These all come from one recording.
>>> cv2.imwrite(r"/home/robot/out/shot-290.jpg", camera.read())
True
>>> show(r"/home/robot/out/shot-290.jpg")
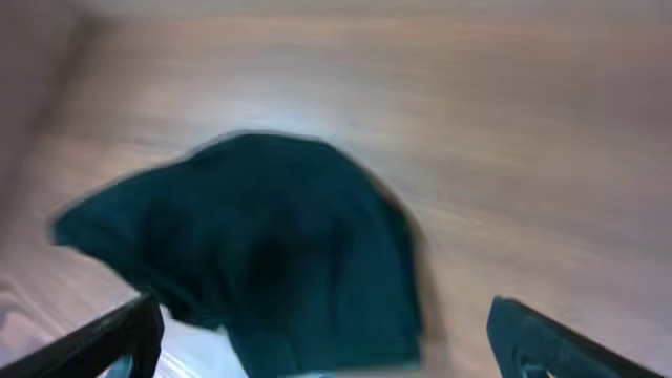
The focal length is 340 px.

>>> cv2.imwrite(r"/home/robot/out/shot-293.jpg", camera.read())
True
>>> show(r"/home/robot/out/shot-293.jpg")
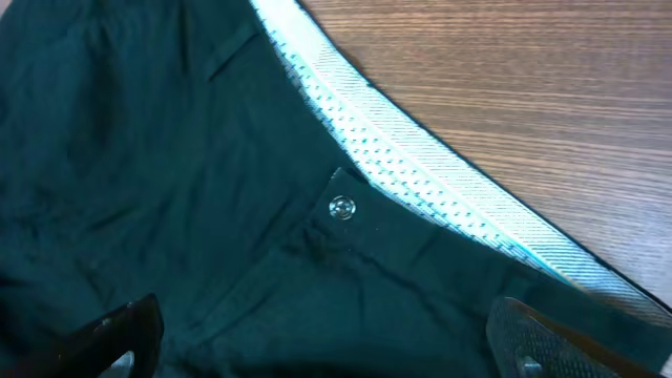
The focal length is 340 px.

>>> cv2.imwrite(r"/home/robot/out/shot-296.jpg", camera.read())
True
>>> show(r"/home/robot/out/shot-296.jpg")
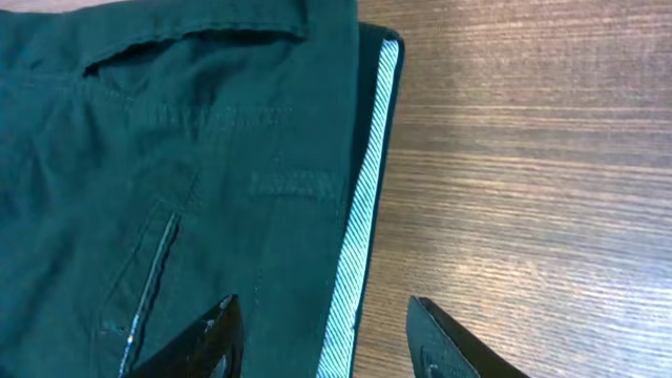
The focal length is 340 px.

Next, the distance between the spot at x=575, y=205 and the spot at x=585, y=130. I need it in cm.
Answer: Around 3.5 cm.
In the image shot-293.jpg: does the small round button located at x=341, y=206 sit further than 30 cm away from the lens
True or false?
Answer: false
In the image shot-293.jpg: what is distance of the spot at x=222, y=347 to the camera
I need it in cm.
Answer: Depth: 24.7 cm.
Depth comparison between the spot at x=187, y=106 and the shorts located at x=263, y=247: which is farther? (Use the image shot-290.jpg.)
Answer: The spot at x=187, y=106.
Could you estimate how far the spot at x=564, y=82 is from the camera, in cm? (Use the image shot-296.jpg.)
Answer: Around 15.9 cm.
